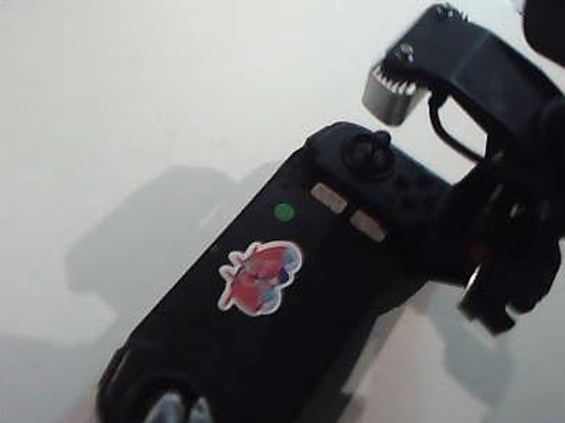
Tell me how far into the scene the spot at pixel (x=310, y=272) sits, measured from the camera. (Unit: inches) 12.5 inches
Which is closer to the camera if you compare the spot at pixel (x=60, y=17) and the spot at pixel (x=113, y=371)? the spot at pixel (x=113, y=371)
how far away is the spot at pixel (x=29, y=17) from the camera in this shot
(Unit: inches) 14.1 inches
What distance separates the spot at pixel (x=221, y=129) from the camera, in inches? 14.7 inches
